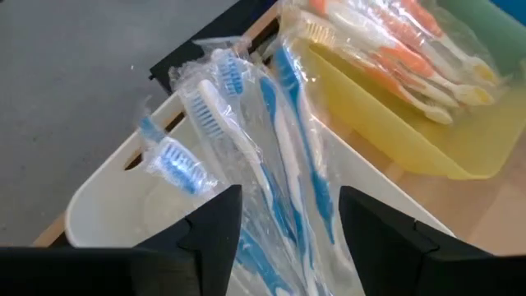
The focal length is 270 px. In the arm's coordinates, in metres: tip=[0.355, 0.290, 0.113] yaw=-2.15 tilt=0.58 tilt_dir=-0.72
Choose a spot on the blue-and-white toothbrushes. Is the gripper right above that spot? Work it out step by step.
Blue-and-white toothbrushes: pixel (286, 151)
Spot straight below the gripper: (277, 201)
Gap right in the image ≈ 0.005 m
Gap up in the image ≈ 0.027 m
Image right, in the arm's axes = (cos(yaw), sin(yaw)) = (cos(-2.15), sin(-2.15)) = (-0.547, -0.837)
Image up, in the arm's axes = (-sin(yaw), cos(yaw)) = (0.837, -0.547)
Move = gap right × image right + gap up × image up = 0.005 × (-0.547, -0.837) + 0.027 × (0.837, -0.547) = (0.020, -0.019) m
New position = tip + move = (0.355, 0.290) + (0.020, -0.019) = (0.375, 0.271) m
Length of the move = √(0.020² + (-0.019)²) = 0.028 m
Lined up (within 0.02 m)? 0.028 ≥ 0.02, so no
